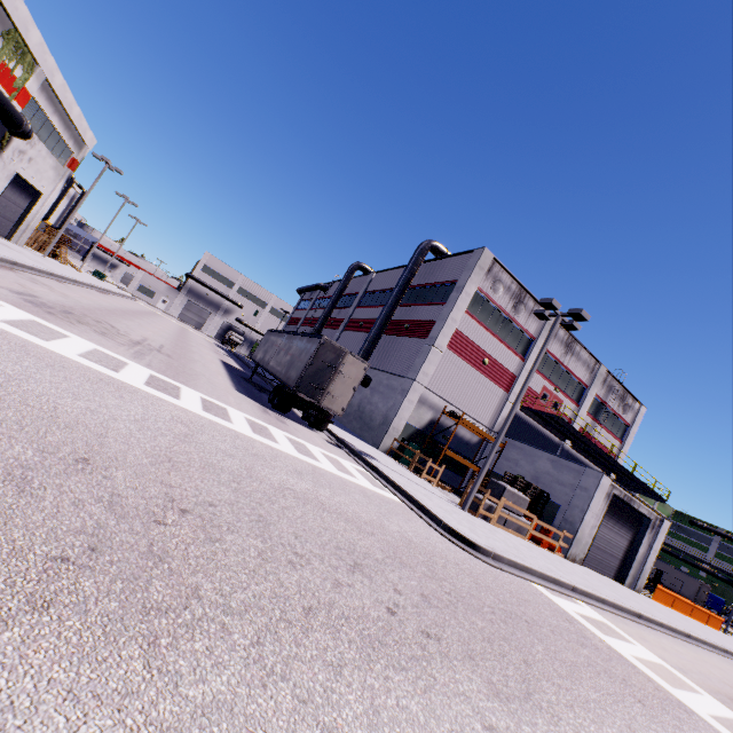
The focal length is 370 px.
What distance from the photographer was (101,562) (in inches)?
106

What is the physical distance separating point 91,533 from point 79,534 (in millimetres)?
88

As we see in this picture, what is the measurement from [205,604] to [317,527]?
2.93m

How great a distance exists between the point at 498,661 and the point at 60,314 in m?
14.1

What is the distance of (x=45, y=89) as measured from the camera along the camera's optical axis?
74.9 feet

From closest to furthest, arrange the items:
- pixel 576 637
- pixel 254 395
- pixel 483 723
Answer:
pixel 483 723
pixel 576 637
pixel 254 395

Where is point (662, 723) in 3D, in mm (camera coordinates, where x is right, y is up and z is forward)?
(4411, -5316, 5461)

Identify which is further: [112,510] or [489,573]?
[489,573]

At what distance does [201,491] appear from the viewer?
470cm

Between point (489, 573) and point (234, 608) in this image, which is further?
point (489, 573)

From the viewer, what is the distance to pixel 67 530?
2.83 meters

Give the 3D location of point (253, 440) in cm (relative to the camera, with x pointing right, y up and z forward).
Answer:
(-275, -180, 895)

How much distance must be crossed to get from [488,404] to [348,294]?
22.0 metres

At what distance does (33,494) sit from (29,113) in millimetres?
31931

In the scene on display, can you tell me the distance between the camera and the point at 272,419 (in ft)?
44.7

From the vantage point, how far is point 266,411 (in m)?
14.9

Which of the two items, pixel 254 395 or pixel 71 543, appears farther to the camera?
pixel 254 395

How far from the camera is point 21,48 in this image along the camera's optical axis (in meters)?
19.3

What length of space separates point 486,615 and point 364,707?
13.1ft

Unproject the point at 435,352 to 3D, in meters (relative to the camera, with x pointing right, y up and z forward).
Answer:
(4.45, 0.92, 23.52)

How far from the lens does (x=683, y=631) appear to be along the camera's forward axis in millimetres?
15961

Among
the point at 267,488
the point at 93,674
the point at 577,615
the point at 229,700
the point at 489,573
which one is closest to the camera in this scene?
the point at 93,674

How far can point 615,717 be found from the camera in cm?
480
